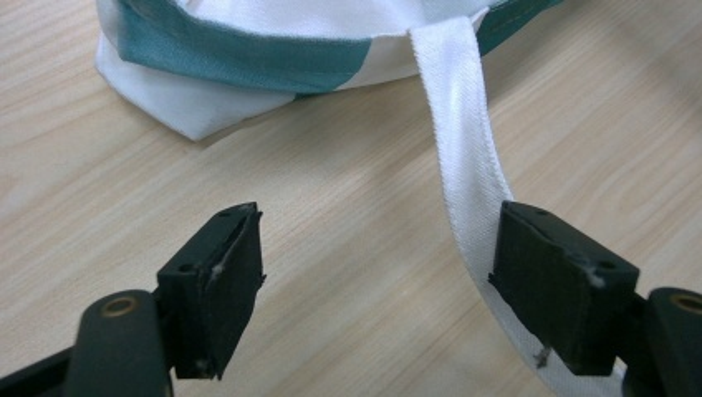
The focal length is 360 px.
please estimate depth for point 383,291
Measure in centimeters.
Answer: 15.0 cm.
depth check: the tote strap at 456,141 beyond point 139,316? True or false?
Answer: True.
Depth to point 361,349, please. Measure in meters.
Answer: 0.142 m.
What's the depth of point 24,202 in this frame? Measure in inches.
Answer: 5.7 in.
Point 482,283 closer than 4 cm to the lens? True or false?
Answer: False.
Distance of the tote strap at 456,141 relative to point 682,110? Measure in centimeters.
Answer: 18.1 cm.
